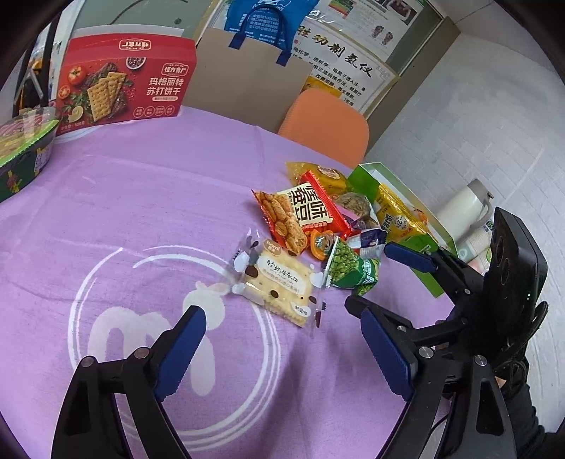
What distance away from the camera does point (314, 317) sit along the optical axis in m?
0.18

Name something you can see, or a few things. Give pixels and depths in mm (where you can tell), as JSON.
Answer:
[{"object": "clear cracker pack", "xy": [274, 279]}, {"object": "purple cloth", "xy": [141, 198], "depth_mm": 169}]

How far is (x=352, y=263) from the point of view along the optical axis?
203 millimetres

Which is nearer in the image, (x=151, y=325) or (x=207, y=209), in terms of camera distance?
(x=151, y=325)

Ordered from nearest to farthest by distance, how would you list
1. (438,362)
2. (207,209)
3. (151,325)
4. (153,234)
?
1. (438,362)
2. (151,325)
3. (153,234)
4. (207,209)

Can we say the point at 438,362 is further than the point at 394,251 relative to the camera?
No

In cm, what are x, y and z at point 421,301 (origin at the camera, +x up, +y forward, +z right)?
(-8.6, 29.4, 22.1)

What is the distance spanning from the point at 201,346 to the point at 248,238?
0.11m

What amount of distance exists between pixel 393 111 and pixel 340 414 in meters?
1.30

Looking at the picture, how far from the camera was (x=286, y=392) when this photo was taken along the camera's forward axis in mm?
129

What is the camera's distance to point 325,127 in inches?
26.66

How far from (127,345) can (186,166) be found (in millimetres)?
205

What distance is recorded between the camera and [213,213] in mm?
203

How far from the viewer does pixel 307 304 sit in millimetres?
173

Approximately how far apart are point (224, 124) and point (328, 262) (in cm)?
32.6

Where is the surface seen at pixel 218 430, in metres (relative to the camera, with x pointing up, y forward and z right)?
(-0.110, 0.092, -0.039)

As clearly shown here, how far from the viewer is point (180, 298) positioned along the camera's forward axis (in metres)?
0.14

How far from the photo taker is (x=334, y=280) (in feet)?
0.68
